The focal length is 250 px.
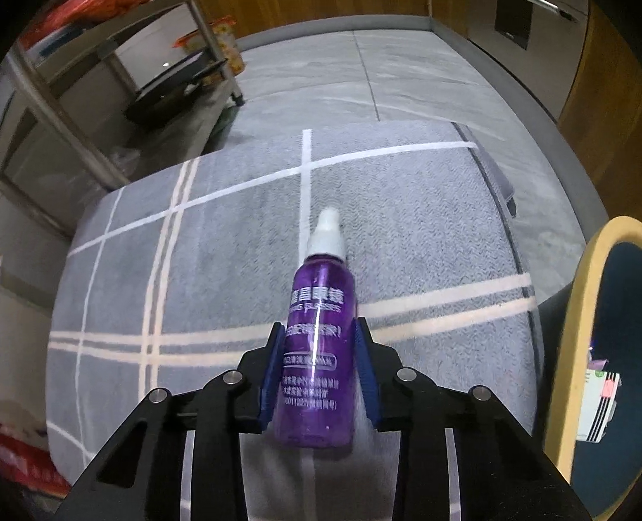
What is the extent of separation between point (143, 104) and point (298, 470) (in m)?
0.844

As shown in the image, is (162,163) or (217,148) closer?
(162,163)

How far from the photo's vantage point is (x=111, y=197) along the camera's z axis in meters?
0.245

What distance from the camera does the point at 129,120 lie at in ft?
1.713

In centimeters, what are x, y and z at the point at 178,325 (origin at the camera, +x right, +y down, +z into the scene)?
(-10.0, 4.5, 15.4)

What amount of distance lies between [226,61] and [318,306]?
0.572 meters

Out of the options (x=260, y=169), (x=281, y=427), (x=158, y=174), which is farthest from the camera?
(x=158, y=174)

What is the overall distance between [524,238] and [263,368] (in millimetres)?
481

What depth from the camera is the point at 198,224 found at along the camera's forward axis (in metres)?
0.187

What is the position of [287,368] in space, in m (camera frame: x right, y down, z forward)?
(-0.014, 0.046, 0.101)

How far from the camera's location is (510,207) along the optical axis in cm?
23.6

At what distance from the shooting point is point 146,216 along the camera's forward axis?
0.208 metres

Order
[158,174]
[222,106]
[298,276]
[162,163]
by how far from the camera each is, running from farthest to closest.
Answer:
1. [222,106]
2. [162,163]
3. [158,174]
4. [298,276]

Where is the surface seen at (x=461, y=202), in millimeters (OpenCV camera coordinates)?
(93, -39, 148)

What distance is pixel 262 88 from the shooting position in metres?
0.721

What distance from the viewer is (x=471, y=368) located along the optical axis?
0.108m

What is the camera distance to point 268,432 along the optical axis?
0.115 meters

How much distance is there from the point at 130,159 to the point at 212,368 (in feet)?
2.065

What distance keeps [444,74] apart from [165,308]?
0.966 meters

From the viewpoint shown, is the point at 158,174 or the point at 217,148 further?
the point at 217,148

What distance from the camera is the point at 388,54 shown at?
2.367 ft

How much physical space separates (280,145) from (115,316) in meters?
0.214
